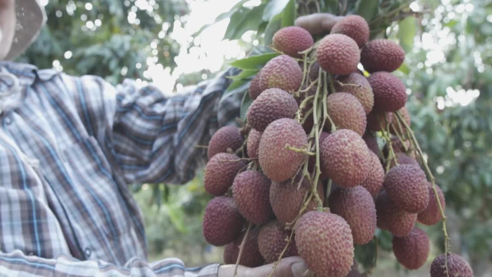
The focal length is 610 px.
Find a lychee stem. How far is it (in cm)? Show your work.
Pixel: (317, 143)
Opposite edges: (318, 210), (320, 67)
Apparent span = √((320 − 318)² + (210 − 67)²) = 143 px
Actual span ≈ 8.8 cm
Distance from the camera = focal length × actual span / apparent span = 610 × 8.8 / 143 = 37.5 cm
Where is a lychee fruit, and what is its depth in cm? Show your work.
Pixel: (278, 150)
Opposite edges: (274, 181), (289, 118)
Apparent span = √((289 − 274)² + (181 − 118)²) = 65 px
Actual span ≈ 4.0 cm
Distance from the camera = focal length × actual span / apparent span = 610 × 4.0 / 65 = 37.5 cm
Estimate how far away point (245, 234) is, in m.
0.429
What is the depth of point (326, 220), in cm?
36.0
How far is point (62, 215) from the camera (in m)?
0.547
